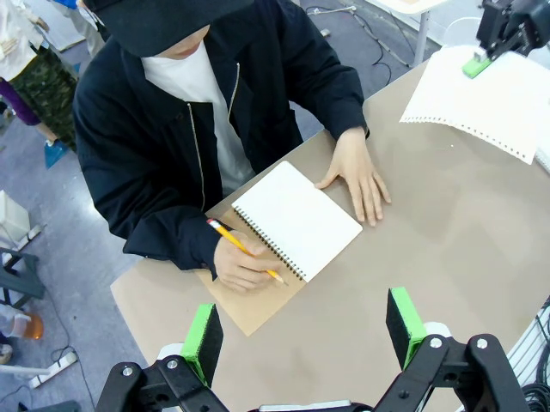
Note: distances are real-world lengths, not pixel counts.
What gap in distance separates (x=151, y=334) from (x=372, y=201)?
0.48 m

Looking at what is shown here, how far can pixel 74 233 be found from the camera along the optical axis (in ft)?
5.41

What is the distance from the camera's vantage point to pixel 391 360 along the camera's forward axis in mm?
452

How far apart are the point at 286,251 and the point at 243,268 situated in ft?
0.30

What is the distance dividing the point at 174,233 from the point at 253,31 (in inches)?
15.22

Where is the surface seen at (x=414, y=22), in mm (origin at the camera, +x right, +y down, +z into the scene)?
(1092, -1452, 1930)

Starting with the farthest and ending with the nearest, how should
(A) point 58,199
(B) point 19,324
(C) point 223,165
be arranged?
(A) point 58,199
(B) point 19,324
(C) point 223,165

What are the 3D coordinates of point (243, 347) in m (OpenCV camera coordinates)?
(-0.052, 0.236, 0.498)

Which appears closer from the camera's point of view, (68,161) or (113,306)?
(113,306)

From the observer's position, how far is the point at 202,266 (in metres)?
0.53

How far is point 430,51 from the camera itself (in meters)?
1.91

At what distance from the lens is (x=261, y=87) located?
577 millimetres

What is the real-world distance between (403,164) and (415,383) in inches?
22.89

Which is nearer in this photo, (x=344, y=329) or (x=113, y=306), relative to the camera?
(x=344, y=329)

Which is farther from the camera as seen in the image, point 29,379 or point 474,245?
point 29,379

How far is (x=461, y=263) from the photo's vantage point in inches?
19.40

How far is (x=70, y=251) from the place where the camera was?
5.280 feet

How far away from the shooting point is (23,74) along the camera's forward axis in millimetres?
1074

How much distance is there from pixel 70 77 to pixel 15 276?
47.75 inches

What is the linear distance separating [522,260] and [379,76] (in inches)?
65.95

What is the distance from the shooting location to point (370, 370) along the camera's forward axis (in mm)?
451

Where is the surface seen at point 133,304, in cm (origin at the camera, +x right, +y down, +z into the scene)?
(-27.8, 18.8, 55.5)

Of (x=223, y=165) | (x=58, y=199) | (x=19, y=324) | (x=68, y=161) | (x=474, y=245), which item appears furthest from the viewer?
(x=68, y=161)
